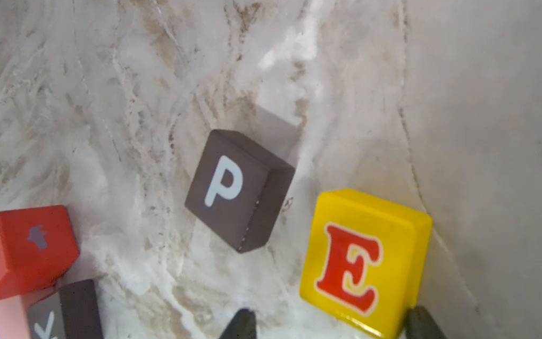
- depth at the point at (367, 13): 110 millimeters
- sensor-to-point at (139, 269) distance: 178 millimeters
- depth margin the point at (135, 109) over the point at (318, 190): 60 millimeters
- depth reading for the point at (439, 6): 96 millimeters
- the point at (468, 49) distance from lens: 92 millimeters
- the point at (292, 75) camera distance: 128 millimeters
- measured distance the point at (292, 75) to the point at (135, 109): 89 millimeters
